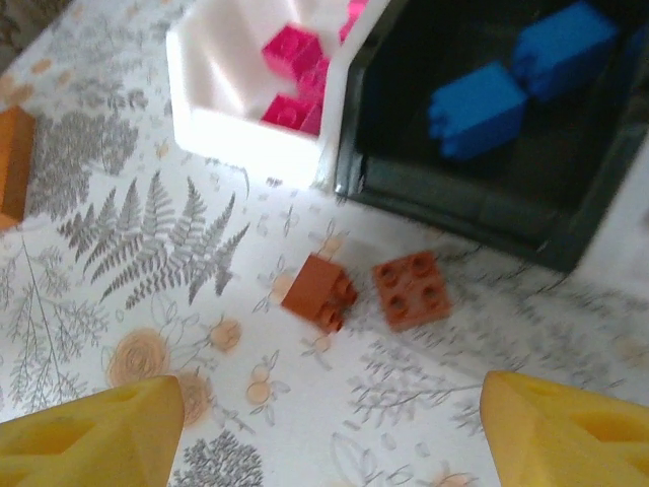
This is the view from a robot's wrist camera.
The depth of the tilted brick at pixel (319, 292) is 191 mm.
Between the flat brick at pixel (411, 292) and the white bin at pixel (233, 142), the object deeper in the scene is the white bin.
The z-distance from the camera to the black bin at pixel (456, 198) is 186 mm.
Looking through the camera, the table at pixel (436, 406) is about 187 mm away.
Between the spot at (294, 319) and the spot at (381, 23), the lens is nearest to the spot at (381, 23).
